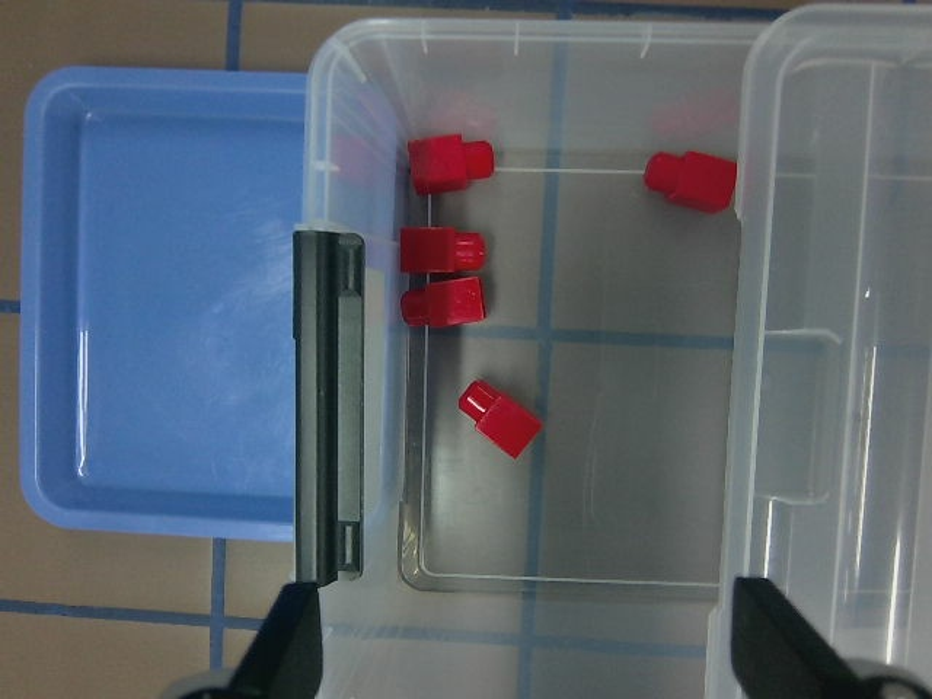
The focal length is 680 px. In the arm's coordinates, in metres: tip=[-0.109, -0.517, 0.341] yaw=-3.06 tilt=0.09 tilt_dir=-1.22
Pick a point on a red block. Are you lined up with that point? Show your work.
Red block: at (503, 421)
Where the gripper would land: (502, 423)
Gap right in the picture ≈ 0.000 m
Gap up in the picture ≈ 0.001 m
Picture right, in the arm's axes = (cos(yaw), sin(yaw)) = (cos(-3.06), sin(-3.06)) = (-0.997, -0.082)
Picture up, in the arm's axes = (-sin(yaw), cos(yaw)) = (0.082, -0.997)
Move = gap right · picture right + gap up · picture up = 0.000 · (-0.997, -0.082) + 0.001 · (0.082, -0.997) = (0.000, -0.001) m
Target = tip + move = (-0.109, -0.517) + (0.000, -0.001) = (-0.109, -0.518) m
Length of the move = √(0.000² + (-0.001)²) = 0.001 m
Lined up (within 0.02 m)? 0.001 < 0.02, so yes
